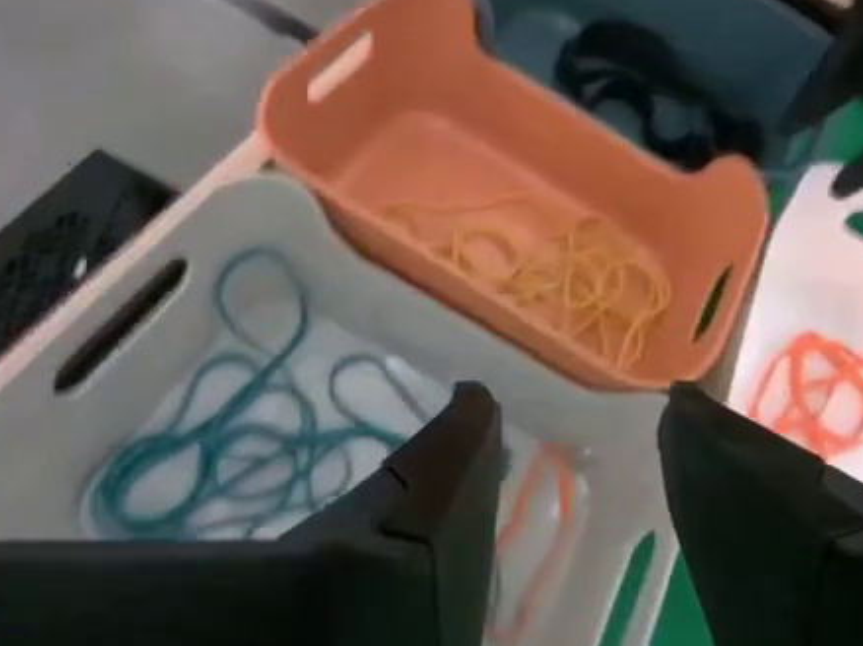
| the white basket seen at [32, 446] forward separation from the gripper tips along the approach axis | 7.8 cm |
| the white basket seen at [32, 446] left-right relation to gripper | left |
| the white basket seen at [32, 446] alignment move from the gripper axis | 16.6 cm left, 5.6 cm down |
